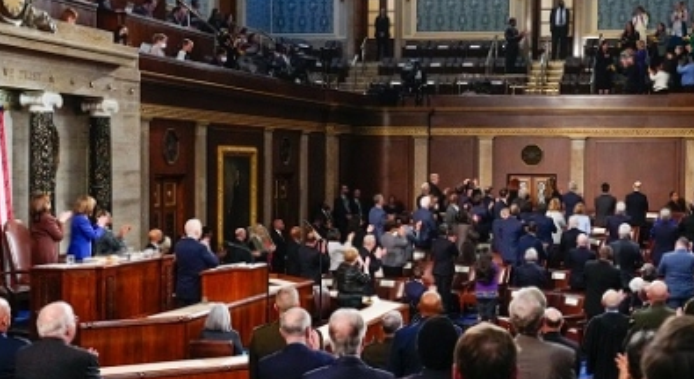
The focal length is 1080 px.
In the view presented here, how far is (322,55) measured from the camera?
2693 centimetres

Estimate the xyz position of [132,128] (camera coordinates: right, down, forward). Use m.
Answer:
(-2.97, -0.84, 15.45)

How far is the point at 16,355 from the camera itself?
571cm

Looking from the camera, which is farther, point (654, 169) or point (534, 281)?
point (654, 169)

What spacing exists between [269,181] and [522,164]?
557 centimetres

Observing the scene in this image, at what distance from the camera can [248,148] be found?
772 inches

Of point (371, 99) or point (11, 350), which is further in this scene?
point (371, 99)

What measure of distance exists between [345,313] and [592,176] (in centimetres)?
1758

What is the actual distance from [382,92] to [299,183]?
3215mm

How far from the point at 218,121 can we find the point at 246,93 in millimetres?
842

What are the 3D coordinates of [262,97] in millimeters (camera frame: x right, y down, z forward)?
(-1487, -1644, 19509)

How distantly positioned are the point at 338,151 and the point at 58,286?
12701 millimetres

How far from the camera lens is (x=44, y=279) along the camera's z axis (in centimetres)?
1073

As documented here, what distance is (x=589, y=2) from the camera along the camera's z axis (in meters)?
27.2

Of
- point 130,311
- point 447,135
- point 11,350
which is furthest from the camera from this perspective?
point 447,135

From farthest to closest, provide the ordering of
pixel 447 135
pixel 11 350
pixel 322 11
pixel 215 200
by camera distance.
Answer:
pixel 322 11 > pixel 447 135 > pixel 215 200 > pixel 11 350

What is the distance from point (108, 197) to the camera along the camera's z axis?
49.1ft

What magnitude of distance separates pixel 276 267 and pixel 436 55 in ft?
34.8

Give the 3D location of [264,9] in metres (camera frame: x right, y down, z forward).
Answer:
(-2.18, -4.80, 29.20)

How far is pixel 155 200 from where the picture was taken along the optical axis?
56.1ft

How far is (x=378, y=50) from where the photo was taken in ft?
92.1

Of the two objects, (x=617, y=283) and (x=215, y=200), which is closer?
(x=617, y=283)

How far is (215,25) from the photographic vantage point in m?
23.0
